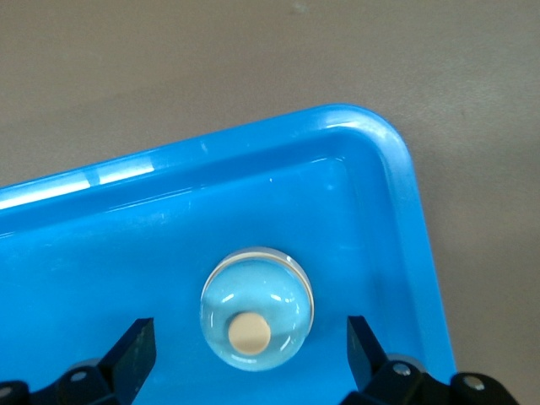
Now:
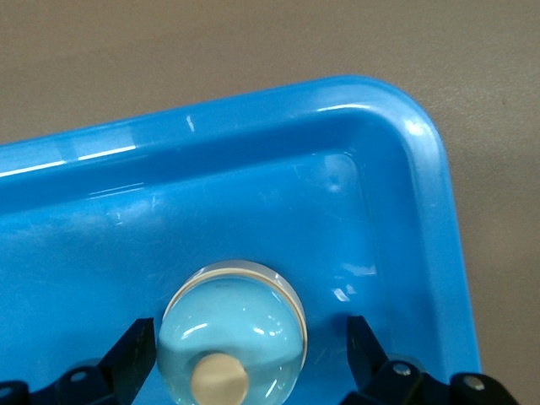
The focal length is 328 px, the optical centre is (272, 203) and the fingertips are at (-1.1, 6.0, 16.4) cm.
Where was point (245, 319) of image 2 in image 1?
[266, 289]
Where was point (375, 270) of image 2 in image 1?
[364, 251]
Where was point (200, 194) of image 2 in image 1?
[219, 198]
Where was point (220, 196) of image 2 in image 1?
[237, 198]
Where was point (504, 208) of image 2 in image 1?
[466, 197]
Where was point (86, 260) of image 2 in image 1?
[125, 256]
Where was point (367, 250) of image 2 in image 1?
[358, 235]
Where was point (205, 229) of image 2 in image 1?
[228, 224]
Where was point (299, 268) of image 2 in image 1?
[305, 251]
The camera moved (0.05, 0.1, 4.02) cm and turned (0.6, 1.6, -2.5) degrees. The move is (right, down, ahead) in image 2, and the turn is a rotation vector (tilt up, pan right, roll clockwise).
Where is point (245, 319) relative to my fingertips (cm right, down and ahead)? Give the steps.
In image 1: (266, 289)
Lens distortion: small
Corrected for the turn = (266, 289) rotated by (-0.6, -1.6, 2.5) degrees = (253, 292)
Disparity in y = 292 − 319 = -27 px
Pixels from centre = 292 − 203 = 89 px
Depth = (focal length × move down − pixels from centre × move ahead) ÷ disparity = (328 × 0.1 − 89 × 4.02) ÷ (-27) = (32.8 − 357.78) ÷ (-27) = -324.98 ÷ (-27) = 12.0 cm
Right of the camera = (x − centre x) × depth ÷ focal length = (245 − 272) × 12.0 ÷ 328 = -1.0 cm
Down from the camera = (y − centre y) × depth ÷ focal length = (319 − 203) × 12.0 ÷ 328 = 4.2 cm
From the fingertips = (right, down, depth) − fingertips = (-1.0, 4.2, 12.0) − (-1.1, 6.0, 16.4) = (0.1, -1.8, -4.4) cm
If I closed now, would that point be between the fingertips? no
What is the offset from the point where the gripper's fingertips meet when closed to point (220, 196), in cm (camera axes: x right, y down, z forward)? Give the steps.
In image 1: (237, 198)
Lens distortion: small
Corrected for the turn = (237, 198) rotated by (-0.6, -1.6, 2.5) degrees = (228, 200)
Disparity in x = 228 − 220 = 8 px, too small to triangulate
Depth ≈ 14.7 cm
Right of the camera = (x − centre x) × depth ÷ focal length = (220 − 272) × 14.7 ÷ 328 = -2.3 cm
Down from the camera = (y − centre y) × depth ÷ focal length = (196 − 203) × 14.7 ÷ 328 = -0.3 cm
From the fingertips = (right, down, depth) − fingertips = (-2.3, -0.3, 14.7) − (-1.1, 6.0, 16.4) = (-1.2, -6.3, -1.7) cm
If I closed now, would that point be between the fingertips? no
